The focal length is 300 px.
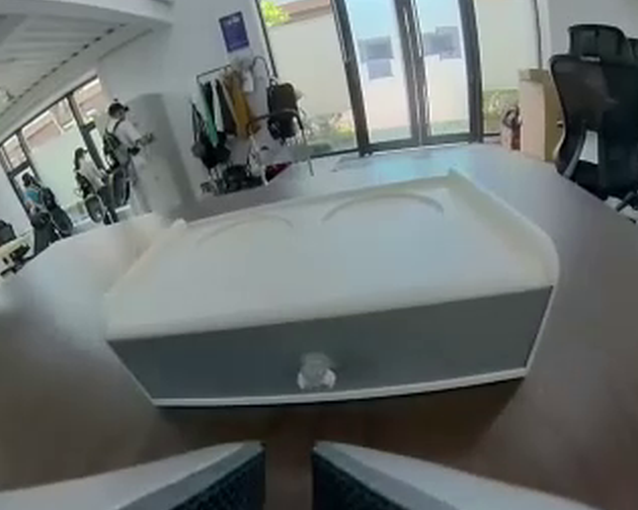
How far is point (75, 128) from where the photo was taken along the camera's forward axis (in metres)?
4.04

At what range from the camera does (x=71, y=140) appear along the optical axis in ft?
13.59

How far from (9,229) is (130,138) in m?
3.57

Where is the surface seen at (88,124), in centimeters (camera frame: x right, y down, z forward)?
(-367.5, -223.9, 401.7)

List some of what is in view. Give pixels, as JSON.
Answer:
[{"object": "small round knob", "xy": [319, 369]}]

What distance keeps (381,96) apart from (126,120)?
333.7cm

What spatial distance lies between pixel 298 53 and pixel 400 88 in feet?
4.66

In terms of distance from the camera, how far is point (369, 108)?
4.07 metres

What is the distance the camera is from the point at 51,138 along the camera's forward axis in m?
4.09

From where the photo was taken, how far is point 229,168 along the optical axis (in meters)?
4.01

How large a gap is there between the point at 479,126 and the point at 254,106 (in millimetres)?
3062

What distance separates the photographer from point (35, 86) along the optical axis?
335.3 cm

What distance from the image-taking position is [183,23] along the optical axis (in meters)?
3.25

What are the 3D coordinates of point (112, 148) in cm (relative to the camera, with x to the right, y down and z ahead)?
(-250.3, -137.8, 320.8)

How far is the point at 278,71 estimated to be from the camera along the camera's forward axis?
12.703 ft
